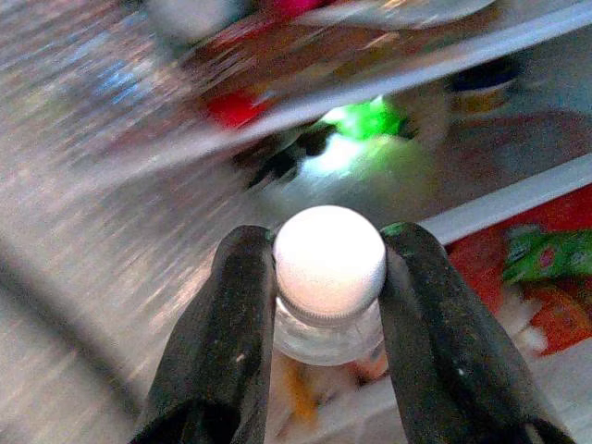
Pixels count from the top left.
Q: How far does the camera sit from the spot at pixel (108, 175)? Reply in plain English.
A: Estimated at 20.0 centimeters.
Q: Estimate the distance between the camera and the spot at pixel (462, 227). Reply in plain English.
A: Approximately 37.0 centimeters.
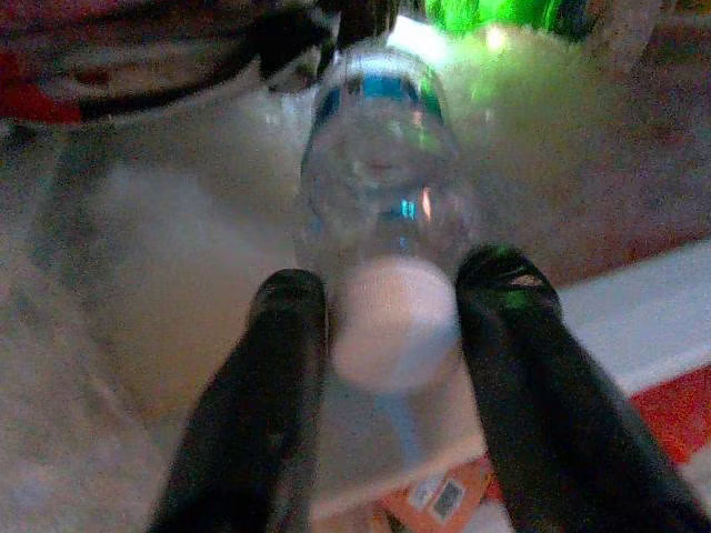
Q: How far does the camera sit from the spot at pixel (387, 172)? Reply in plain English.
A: Estimated at 12.8 centimeters.
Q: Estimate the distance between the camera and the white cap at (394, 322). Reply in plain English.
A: Approximately 8.8 centimeters.
